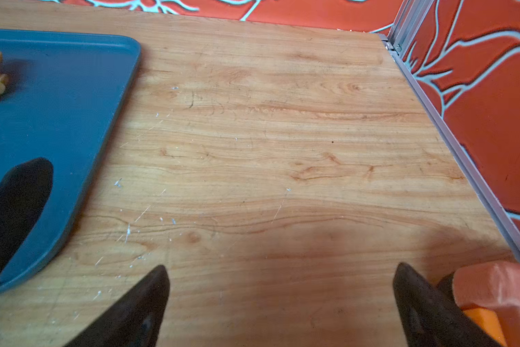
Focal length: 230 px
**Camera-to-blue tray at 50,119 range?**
21.4 cm

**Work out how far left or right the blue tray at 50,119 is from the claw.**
21.7 cm left

